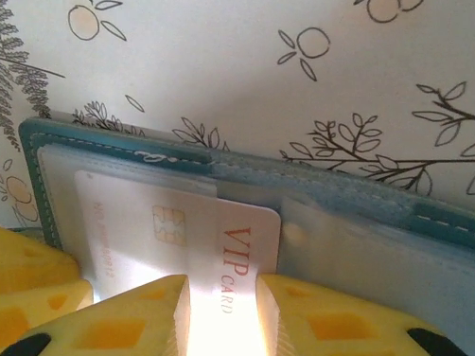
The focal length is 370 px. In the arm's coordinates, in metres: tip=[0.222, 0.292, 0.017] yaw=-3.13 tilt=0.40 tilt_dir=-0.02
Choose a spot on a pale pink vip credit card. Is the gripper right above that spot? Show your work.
Pale pink vip credit card: pixel (149, 232)
Spot straight below the gripper: (229, 287)
Error right in the image ≈ -0.022 m
Error up in the image ≈ 0.011 m
Image right, in the arm's axes = (cos(yaw), sin(yaw)) = (cos(-3.13), sin(-3.13)) = (-1.000, -0.012)
Image up, in the arm's axes = (-sin(yaw), cos(yaw)) = (0.012, -1.000)
Move = error right × image right + error up × image up = -0.022 × (-1.000, -0.012) + 0.011 × (0.012, -1.000) = (0.022, -0.011) m
Goal = tip + move = (0.222, 0.292) + (0.022, -0.011) = (0.244, 0.281) m
Distance to move = √(0.022² + (-0.011)²) = 0.025 m
Lined up (within 0.02 m)? 0.025 ≥ 0.02, so no
